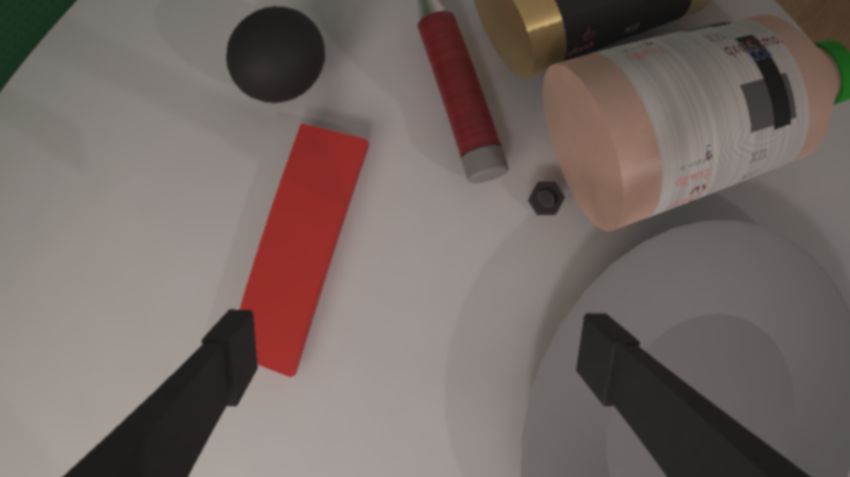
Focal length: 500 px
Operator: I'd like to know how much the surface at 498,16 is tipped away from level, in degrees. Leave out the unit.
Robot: 90
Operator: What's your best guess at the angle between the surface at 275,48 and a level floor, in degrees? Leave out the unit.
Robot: 30
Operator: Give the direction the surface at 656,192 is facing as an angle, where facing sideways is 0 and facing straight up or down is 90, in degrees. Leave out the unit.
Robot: 35
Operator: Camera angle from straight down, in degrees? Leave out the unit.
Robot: 8
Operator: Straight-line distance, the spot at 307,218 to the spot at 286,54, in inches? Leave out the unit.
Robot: 3
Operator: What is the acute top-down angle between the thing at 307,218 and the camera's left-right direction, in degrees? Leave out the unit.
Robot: 73
